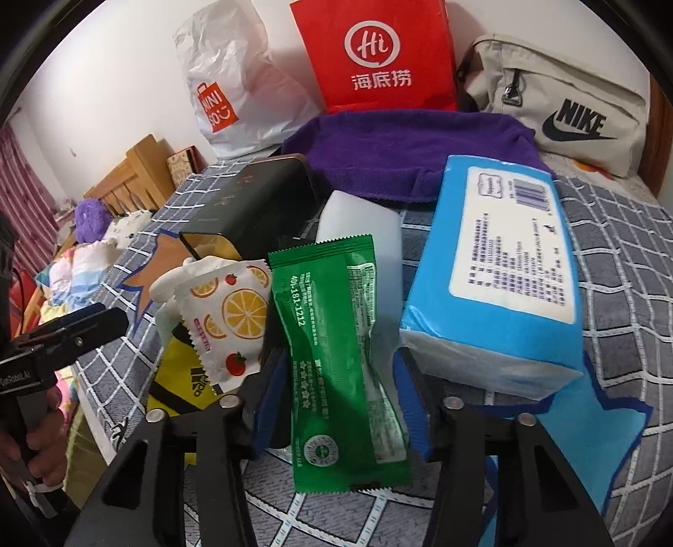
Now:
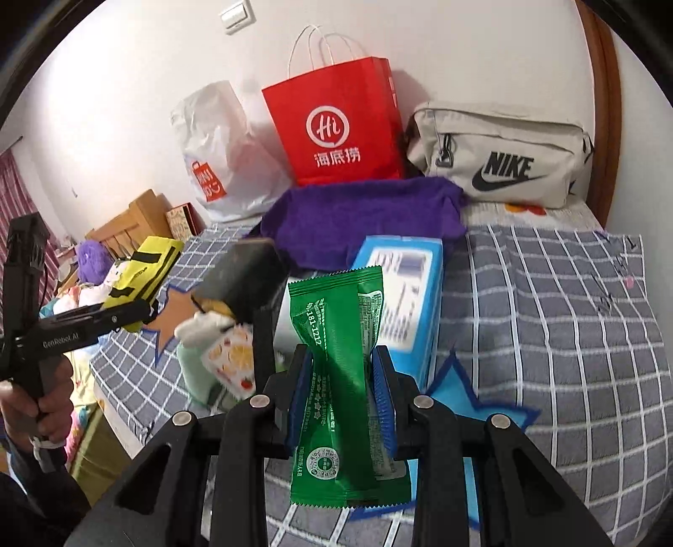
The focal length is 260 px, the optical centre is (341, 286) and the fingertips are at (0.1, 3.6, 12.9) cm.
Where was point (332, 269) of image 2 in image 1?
[392, 198]
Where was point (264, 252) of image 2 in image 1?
[289, 173]
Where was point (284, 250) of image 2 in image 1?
[319, 173]
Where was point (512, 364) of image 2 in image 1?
[632, 347]
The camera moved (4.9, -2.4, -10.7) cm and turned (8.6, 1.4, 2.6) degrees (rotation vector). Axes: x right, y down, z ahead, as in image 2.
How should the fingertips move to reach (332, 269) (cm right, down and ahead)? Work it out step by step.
Same point in image 1: (392, 198)
Lens distortion: small
Without the rotation = (392, 198) rotated by (-8.6, -1.4, -2.6) degrees = (381, 238)
Shift in x = 381 - 332 = 49 px
Pixels from centre = 381 - 341 = 40 px
Depth = (focal length * move right - pixels from centre * move ahead) / shift = (260 * 4.9 - 40 * (-10.7)) / 49 = (1274 - (-428)) / 49 = 1702 / 49 = 34.7 cm
Right of the camera = (x - centre x) * depth / focal length = (332 - 341) * 34.7 / 260 = -1.2 cm
Down from the camera = (y - centre y) * depth / focal length = (269 - 286) * 34.7 / 260 = -2.3 cm
From the fingertips = (right, down, depth) - fingertips = (-1.2, -2.3, 34.7) - (0.1, 3.6, 12.9) = (-1.3, -5.9, 21.8) cm
Would closing now pinch that exact spot? no
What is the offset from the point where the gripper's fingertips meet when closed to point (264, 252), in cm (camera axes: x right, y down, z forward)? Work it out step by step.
Same point in image 1: (289, 173)
Lens distortion: too large to triangulate
Depth by eye ≈ 33.6 cm
Right of the camera ≈ -10.4 cm
Down from the camera ≈ -4.5 cm
From the fingertips = (right, down, depth) - fingertips = (-10.4, -4.5, 33.6) - (0.1, 3.6, 12.9) = (-10.5, -8.1, 20.7) cm
Would closing now pinch that exact spot? no
